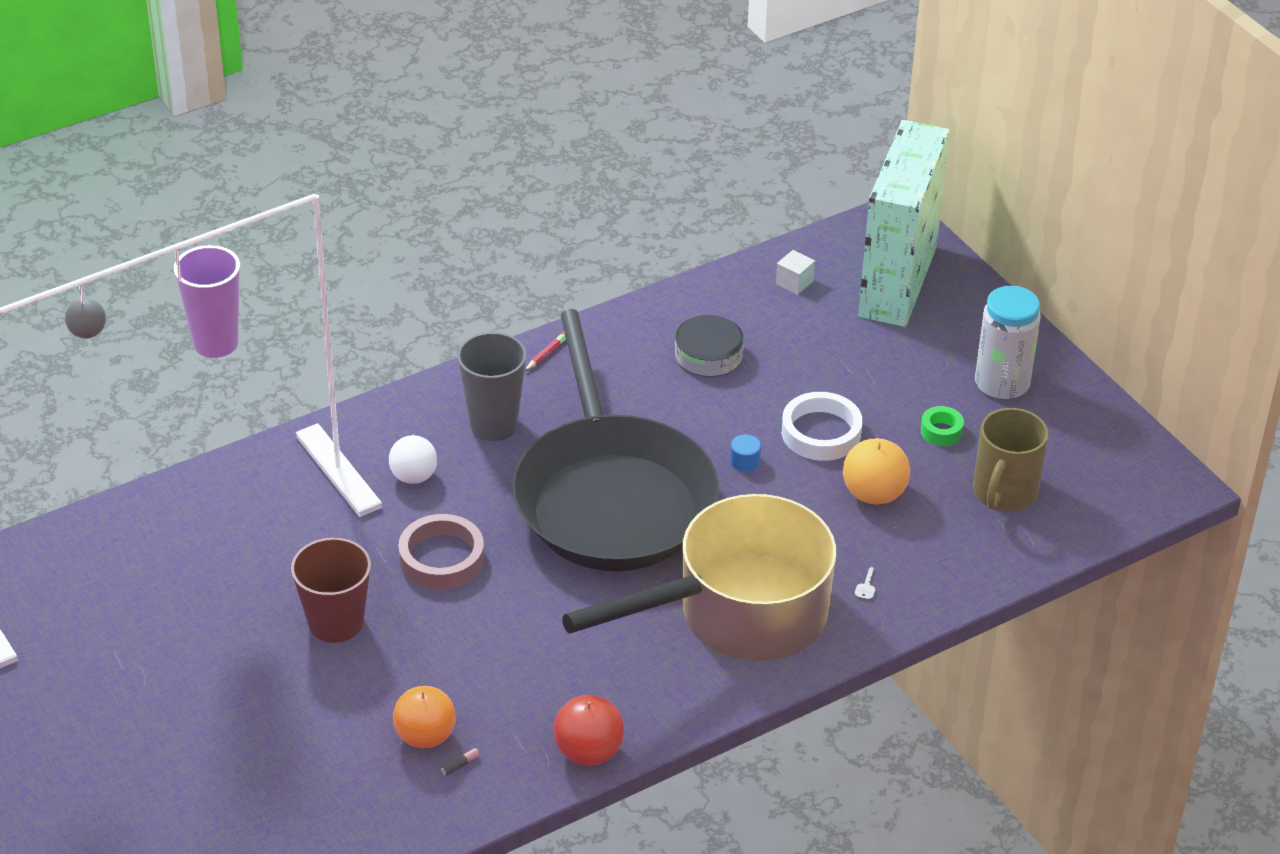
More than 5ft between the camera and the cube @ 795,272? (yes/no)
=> yes
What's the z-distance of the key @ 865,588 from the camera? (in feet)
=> Roughly 10.1ft from the viewpoint.
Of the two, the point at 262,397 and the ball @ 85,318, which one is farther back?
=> The point at 262,397 is more distant.
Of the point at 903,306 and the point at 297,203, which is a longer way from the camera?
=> The point at 903,306 is deeper.
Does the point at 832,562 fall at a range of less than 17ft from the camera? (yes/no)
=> yes
